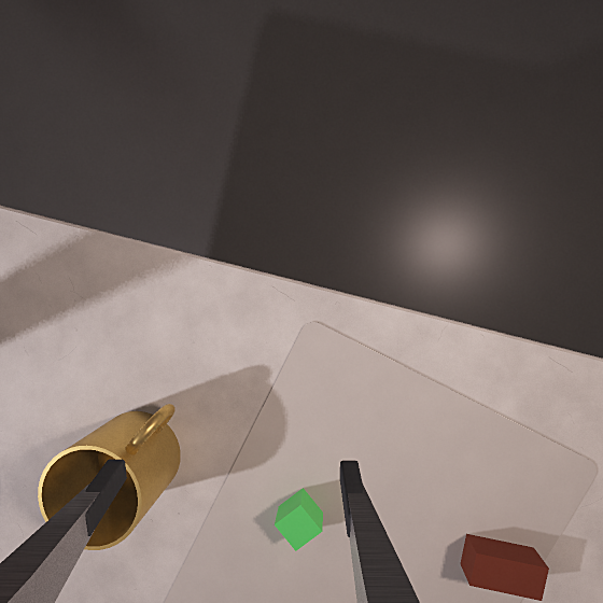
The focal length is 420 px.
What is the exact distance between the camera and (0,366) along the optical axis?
16.20 inches

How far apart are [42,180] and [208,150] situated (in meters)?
0.460

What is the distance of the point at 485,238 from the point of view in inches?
41.46

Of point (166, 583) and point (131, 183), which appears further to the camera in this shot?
point (131, 183)

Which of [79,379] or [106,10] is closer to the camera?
[79,379]

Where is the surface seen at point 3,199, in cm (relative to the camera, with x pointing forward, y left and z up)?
(114.2, 80.6, 27.6)

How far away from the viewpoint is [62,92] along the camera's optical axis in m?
1.112

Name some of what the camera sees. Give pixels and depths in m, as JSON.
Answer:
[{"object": "mug", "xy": [140, 462], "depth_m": 0.335}, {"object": "block", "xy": [299, 519], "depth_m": 0.365}]

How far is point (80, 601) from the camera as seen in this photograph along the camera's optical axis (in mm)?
421

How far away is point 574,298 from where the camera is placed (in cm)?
104.6

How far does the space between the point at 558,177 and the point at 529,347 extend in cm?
85.7

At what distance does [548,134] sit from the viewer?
102.7 cm

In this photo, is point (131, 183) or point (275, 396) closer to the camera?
point (275, 396)

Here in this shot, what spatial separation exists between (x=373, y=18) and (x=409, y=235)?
53.9cm

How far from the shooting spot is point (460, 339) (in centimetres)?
37.6

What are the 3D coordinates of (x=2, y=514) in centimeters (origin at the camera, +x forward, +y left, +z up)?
(42.1, 29.8, -21.2)

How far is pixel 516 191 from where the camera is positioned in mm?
1040

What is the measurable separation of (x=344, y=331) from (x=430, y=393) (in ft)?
0.313
